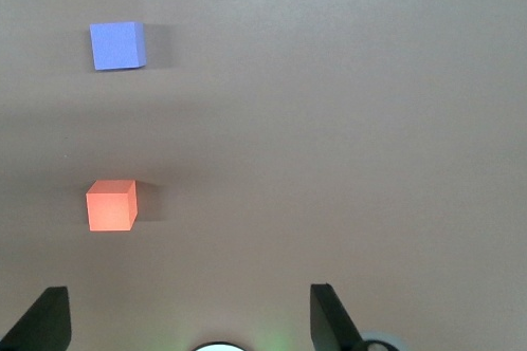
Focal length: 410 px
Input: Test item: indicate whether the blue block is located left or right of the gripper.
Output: left
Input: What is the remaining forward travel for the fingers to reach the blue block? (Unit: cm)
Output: 40.3cm
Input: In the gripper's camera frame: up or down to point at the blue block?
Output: up
